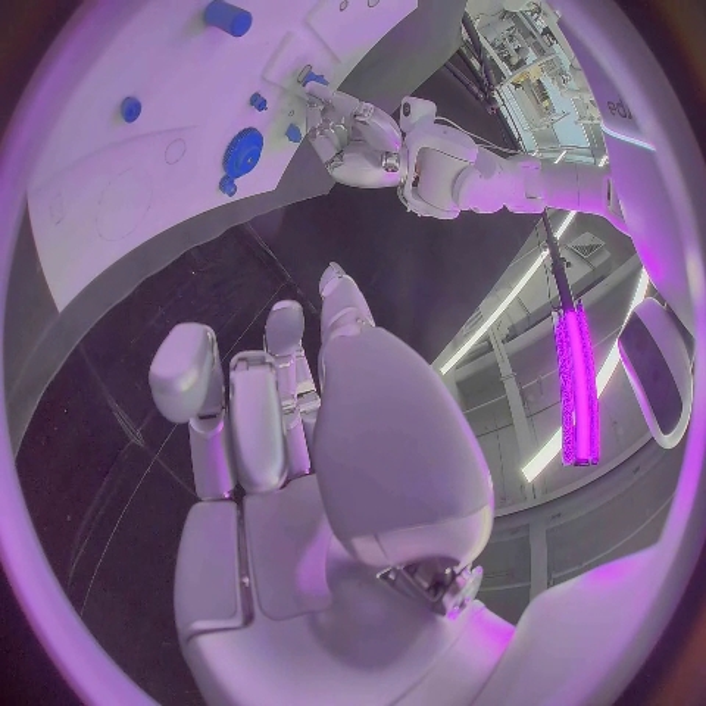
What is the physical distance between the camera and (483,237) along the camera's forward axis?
104.9 centimetres

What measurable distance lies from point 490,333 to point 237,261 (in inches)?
120.86

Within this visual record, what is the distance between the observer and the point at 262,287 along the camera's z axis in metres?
0.783

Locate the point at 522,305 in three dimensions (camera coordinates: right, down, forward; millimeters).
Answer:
(2735, -590, 2326)

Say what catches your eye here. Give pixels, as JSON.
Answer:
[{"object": "glowing magenta light bar", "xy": [572, 386]}, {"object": "metal shelving rack", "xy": [533, 75]}]

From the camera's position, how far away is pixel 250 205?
331 mm

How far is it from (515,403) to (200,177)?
275.8cm

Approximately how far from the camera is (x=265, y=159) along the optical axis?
252 mm

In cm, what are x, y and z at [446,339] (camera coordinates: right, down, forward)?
(71.5, -7.8, 131.8)

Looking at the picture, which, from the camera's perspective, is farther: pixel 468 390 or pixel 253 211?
pixel 468 390

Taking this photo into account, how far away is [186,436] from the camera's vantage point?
0.541 meters

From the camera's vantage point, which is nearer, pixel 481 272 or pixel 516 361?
pixel 481 272

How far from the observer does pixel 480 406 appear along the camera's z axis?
2.402 metres

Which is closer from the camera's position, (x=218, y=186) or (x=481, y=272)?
(x=218, y=186)

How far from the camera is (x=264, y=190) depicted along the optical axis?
326 millimetres

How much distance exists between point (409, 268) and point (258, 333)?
0.881 m

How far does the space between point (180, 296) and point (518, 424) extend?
112.03 inches

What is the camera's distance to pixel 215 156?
6.37 inches
